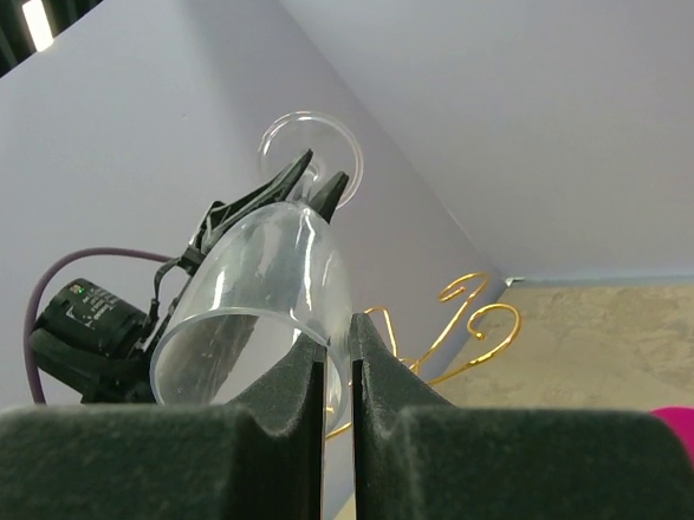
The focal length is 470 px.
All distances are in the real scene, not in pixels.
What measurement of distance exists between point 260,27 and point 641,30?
64.2 centimetres

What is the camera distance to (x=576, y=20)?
0.556 m

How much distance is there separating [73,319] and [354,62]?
73.7cm

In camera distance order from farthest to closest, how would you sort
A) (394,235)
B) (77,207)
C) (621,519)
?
1. (394,235)
2. (77,207)
3. (621,519)

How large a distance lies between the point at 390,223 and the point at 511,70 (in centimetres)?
38.3

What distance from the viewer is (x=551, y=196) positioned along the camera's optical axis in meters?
0.785

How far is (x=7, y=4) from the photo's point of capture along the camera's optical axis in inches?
93.02

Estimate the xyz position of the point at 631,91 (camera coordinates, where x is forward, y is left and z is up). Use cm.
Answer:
(57.2, -34.9, 20.6)

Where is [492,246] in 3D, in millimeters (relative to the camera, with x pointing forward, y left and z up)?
(1005, -314, 29)

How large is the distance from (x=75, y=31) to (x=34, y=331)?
0.684 meters

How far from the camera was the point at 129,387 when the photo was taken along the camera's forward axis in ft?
1.014

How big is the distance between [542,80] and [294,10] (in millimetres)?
495

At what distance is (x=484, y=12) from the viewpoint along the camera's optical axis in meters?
0.631

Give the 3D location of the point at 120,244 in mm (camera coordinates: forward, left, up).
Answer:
(779, 384, 27)

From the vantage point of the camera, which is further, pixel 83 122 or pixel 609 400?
pixel 83 122

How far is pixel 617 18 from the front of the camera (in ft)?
1.719

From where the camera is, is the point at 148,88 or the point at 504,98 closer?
the point at 504,98

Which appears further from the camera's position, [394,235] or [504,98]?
[394,235]

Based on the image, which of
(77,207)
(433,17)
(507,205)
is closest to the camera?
(433,17)

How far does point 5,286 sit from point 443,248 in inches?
31.76

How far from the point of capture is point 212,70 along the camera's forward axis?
851 mm

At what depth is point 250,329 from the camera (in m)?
0.155

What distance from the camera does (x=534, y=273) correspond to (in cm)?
97.0
